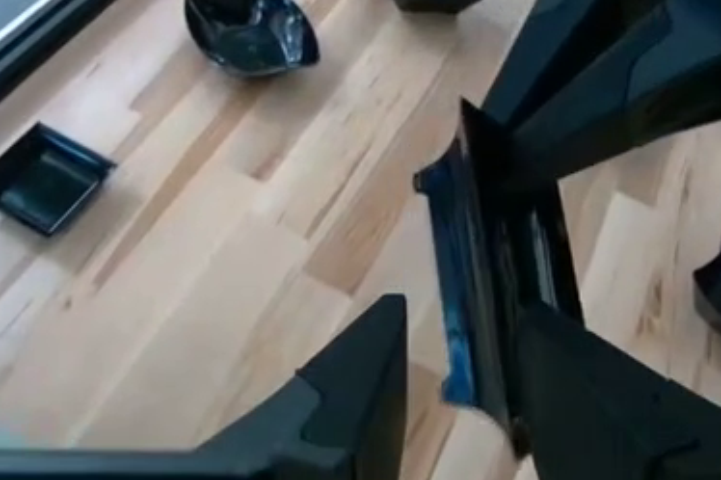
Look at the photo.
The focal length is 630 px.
[request] Need depth of the small square plate at pixel x=39, y=186 from the camera. Report lengths in mm. Format: JSON
[reply] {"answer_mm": 385}
[request] does the gripper need to shift left to line up with the small square plate at pixel x=39, y=186
Format: JSON
[reply] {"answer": true}
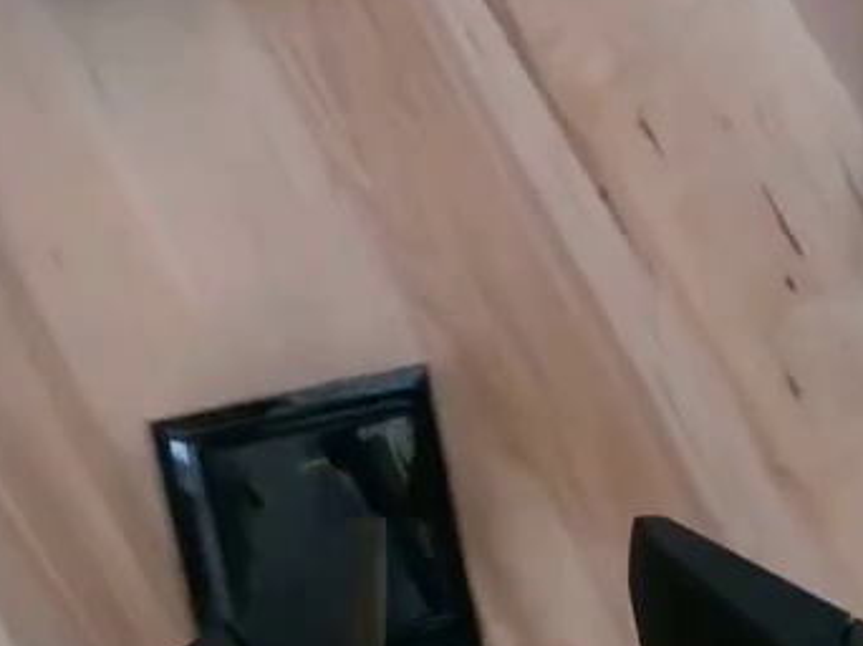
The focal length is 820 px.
[request] Need depth of the small square plate at pixel x=243, y=455 from the camera. Report lengths in mm. Format: JSON
[reply] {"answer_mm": 182}
[request] does the gripper need to shift left to line up with the small square plate at pixel x=243, y=455
Format: JSON
[reply] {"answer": true}
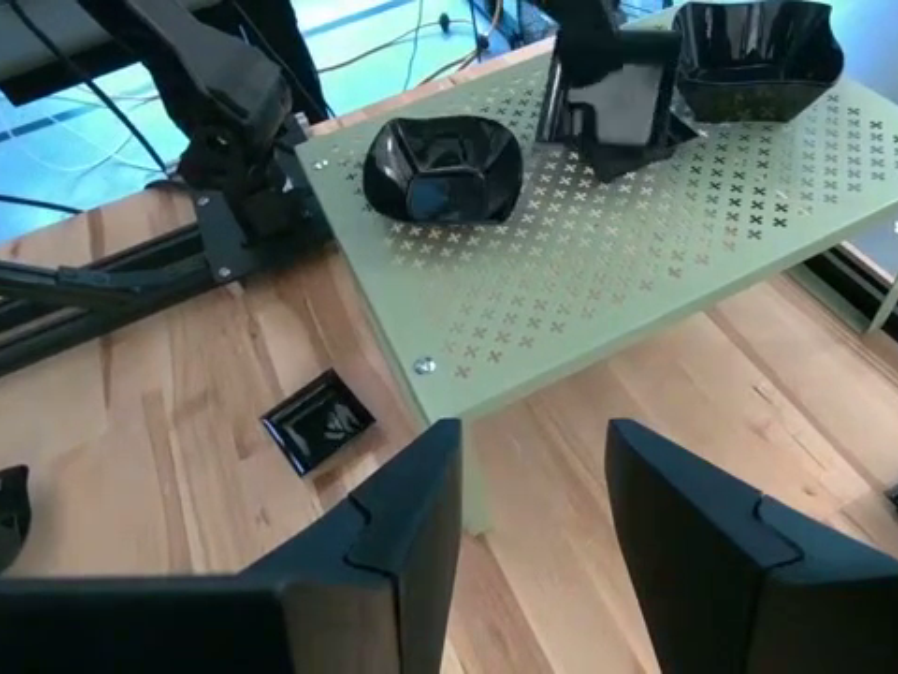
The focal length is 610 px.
[request] Need depth of the small square plate at pixel x=320, y=418 from the camera. Report lengths in mm. Format: JSON
[reply] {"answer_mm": 428}
[request] does the gripper need to shift left to line up with the small square plate at pixel x=320, y=418
Format: JSON
[reply] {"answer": true}
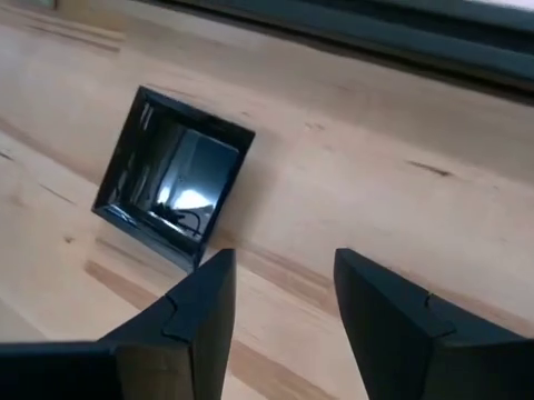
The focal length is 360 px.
[request] Need depth of the small square black plate at pixel x=180, y=148 from the camera. Report lengths in mm. Format: JSON
[reply] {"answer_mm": 160}
[request] does the gripper need to shift left to line up with the small square black plate at pixel x=180, y=148
Format: JSON
[reply] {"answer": true}
